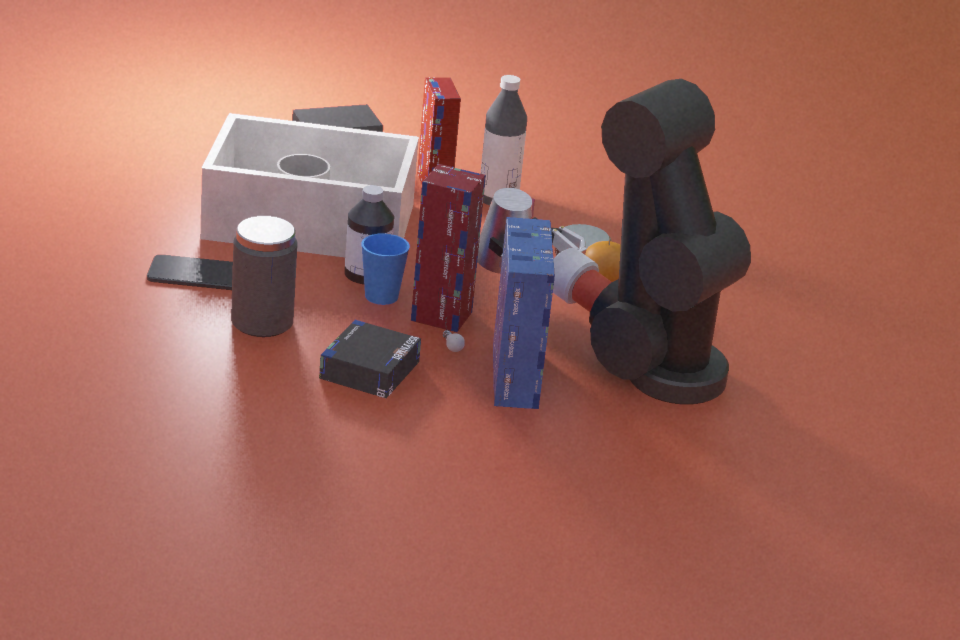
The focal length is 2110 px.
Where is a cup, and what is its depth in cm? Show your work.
Pixel: (383, 267)
Endpoints: (386, 234), (386, 304)
Apparent size = 304 - 234 = 70 px
Physical size ~ 10.3 cm
Distance from the camera = focal length * physical size / apparent size = 2110 * 10.3 / 70 = 310.5 cm
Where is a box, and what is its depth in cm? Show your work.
Pixel: (523, 313)
Endpoints: (513, 407), (533, 219)
Apparent size = sqrt((533 - 513)**2 + (407 - 219)**2) = 189 px
Physical size ~ 25.9 cm
Distance from the camera = focal length * physical size / apparent size = 2110 * 25.9 / 189 = 289.1 cm
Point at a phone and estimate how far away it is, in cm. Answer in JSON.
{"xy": [191, 271], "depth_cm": 309.3}
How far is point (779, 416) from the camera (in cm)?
290.3
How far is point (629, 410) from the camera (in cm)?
288.2
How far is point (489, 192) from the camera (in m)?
3.37
